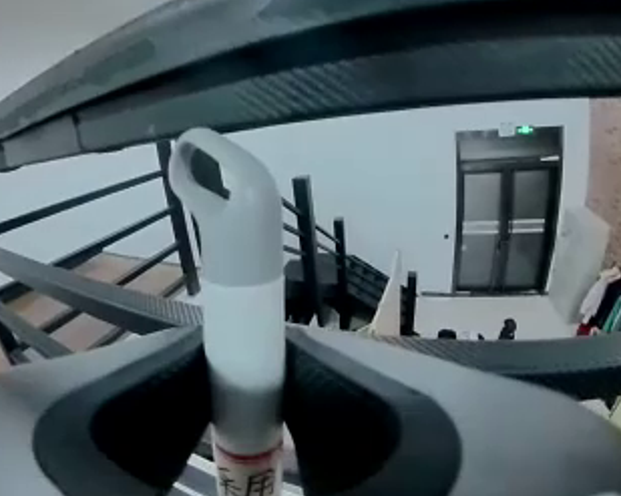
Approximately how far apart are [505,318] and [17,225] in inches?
255.70

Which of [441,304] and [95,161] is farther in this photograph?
[441,304]

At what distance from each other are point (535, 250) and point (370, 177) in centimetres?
355.7

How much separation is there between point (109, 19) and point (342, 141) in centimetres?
408.8

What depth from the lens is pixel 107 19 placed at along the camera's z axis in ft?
5.692

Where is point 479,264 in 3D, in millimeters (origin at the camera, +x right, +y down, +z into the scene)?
(3310, 402, 5858)

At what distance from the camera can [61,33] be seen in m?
1.410

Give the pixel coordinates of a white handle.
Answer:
[238,298]

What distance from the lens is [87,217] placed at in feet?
6.687

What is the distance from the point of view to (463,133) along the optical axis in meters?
4.893

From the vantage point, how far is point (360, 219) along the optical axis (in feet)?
18.764

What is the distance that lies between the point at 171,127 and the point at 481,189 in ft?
20.041

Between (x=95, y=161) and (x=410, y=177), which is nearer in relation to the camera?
(x=95, y=161)

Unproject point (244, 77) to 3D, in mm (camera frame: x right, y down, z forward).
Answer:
(-30, -81, 127)

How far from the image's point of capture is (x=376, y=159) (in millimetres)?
5188

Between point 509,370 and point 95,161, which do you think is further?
point 95,161

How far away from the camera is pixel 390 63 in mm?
108

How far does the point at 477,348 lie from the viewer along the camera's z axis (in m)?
0.193
